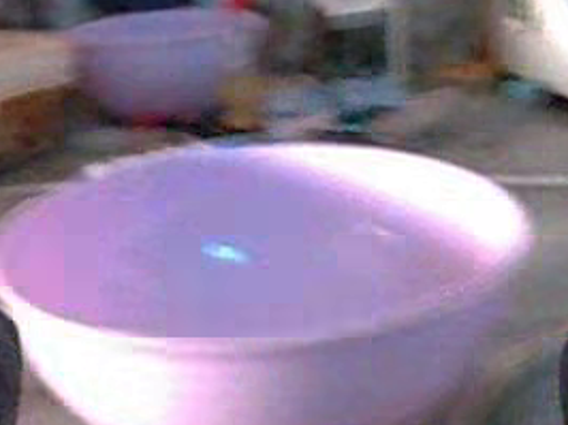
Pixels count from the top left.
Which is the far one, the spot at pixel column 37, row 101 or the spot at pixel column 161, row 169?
Farther: the spot at pixel column 37, row 101
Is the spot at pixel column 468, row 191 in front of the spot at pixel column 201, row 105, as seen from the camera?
Yes.
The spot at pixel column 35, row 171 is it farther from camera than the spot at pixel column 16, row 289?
Yes.
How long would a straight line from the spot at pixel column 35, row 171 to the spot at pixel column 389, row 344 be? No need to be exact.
Close to 35 cm.
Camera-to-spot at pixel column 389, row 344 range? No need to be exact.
That's 18 cm.
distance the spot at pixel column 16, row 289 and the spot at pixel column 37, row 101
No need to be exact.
It comes to 30 cm.
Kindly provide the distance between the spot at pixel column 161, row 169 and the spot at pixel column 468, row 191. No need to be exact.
It comes to 10 cm.
